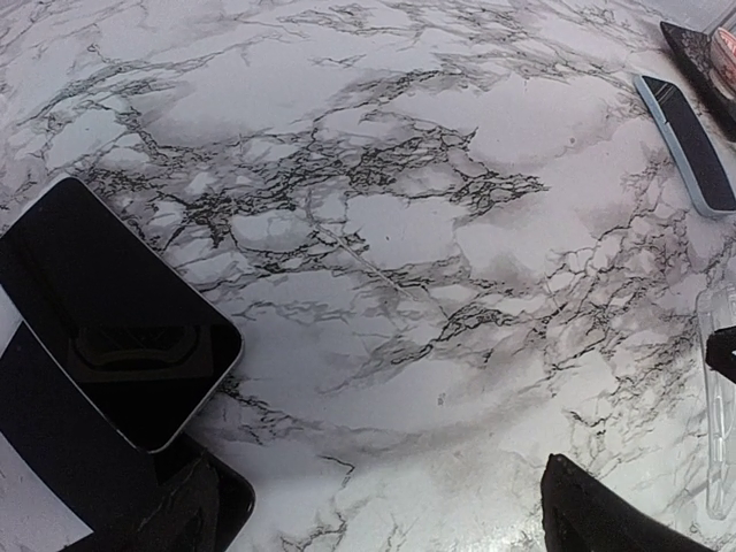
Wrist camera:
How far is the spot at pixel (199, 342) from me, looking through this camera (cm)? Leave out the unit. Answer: 15.4
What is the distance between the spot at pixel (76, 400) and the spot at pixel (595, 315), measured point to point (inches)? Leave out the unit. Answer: 10.8
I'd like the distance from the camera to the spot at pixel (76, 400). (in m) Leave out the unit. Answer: 0.135
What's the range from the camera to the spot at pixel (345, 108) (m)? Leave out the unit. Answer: 0.213
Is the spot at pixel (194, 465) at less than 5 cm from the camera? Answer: No.
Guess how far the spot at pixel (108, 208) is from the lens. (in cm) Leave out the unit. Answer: 17.4
